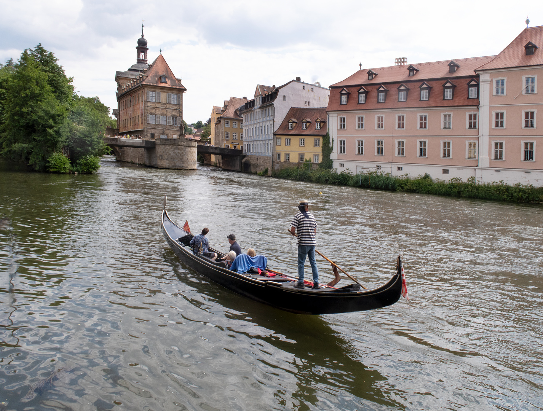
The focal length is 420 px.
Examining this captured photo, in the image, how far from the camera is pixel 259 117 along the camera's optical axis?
66000 mm

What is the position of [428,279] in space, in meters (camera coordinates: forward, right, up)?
(11.34, 4.20, -2.00)

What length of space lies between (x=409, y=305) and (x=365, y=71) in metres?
42.4

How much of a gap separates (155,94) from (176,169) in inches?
821

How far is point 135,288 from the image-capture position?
9.79 meters

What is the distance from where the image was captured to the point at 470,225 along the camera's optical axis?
2033cm

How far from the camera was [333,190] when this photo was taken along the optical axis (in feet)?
123

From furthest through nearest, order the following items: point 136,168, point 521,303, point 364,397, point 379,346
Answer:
point 136,168
point 521,303
point 379,346
point 364,397

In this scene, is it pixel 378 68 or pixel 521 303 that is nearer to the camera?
pixel 521 303

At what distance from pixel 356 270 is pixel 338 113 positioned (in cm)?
3782

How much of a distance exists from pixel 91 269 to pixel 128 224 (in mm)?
6679

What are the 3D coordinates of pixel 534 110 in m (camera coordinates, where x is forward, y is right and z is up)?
(33.16, 20.58, 7.45)

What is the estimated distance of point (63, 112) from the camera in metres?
41.1

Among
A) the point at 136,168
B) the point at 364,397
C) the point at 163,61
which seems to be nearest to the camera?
the point at 364,397

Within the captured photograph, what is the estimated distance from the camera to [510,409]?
5719mm

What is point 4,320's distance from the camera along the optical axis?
772cm

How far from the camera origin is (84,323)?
7789 mm

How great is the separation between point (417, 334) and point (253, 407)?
3841 mm

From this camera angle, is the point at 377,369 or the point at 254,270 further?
the point at 254,270

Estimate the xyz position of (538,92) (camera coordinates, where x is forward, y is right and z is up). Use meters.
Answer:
(32.75, 20.66, 8.77)

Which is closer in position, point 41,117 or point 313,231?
point 313,231

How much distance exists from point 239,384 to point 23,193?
76.1 ft

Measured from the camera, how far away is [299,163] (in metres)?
54.1
